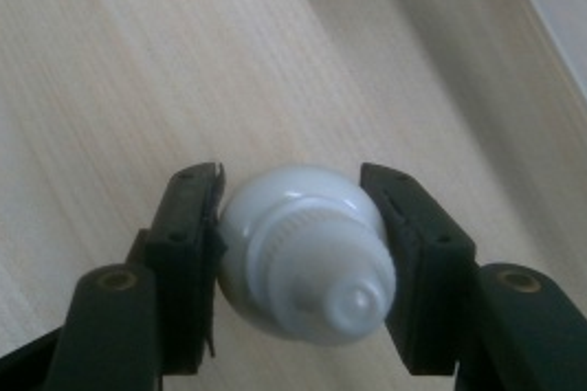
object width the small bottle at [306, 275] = 0.03 metres.
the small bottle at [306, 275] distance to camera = 0.07 metres.
